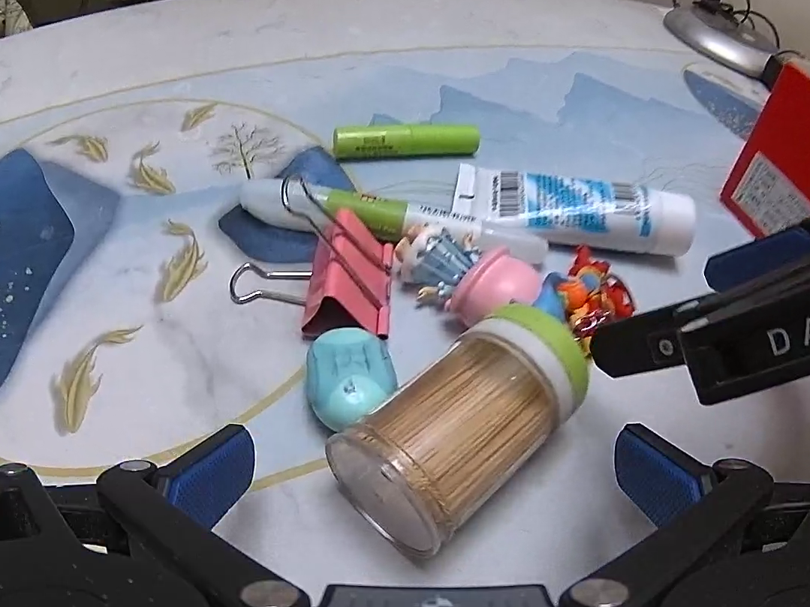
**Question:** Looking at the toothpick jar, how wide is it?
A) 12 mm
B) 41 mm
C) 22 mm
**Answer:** B

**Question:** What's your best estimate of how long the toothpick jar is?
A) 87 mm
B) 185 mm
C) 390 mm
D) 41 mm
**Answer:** A

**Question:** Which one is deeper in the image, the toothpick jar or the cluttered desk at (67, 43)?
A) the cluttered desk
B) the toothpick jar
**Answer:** A

